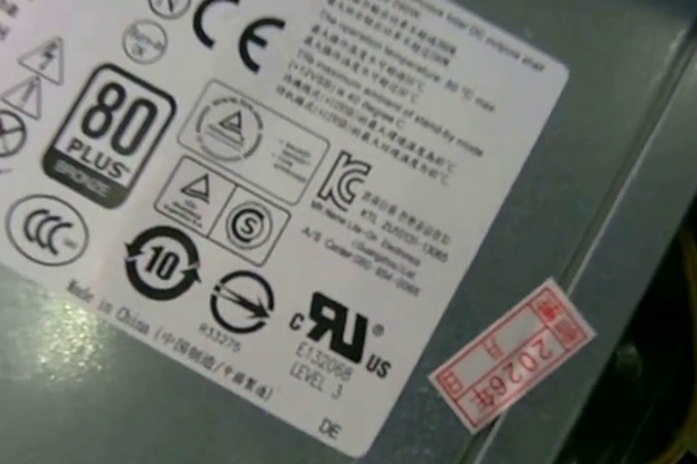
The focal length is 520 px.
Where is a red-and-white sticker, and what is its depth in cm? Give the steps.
Position in the image: (519, 351)
Edge pixels: (450, 406), (573, 307)
Size in pixels = √((573 - 450)² + (406 - 307)²) = 158 px
Real size ≈ 1.5 cm
Depth = focal length · real size / size in pixels = 520 · 1.5 / 158 = 4.9 cm
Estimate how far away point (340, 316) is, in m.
0.05
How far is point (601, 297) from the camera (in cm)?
4.9
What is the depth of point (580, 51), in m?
0.05
